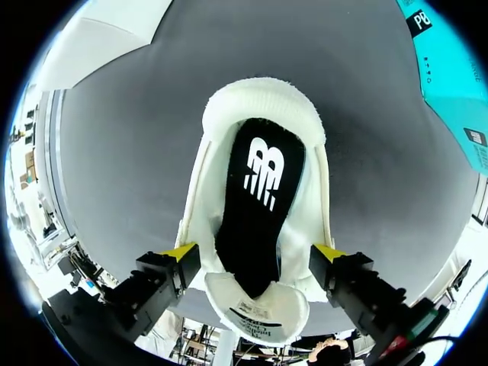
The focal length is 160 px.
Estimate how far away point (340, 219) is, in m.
0.180
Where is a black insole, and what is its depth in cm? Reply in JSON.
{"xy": [267, 162], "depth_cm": 12.4}
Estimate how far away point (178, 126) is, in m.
0.159
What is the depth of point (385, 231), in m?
0.180
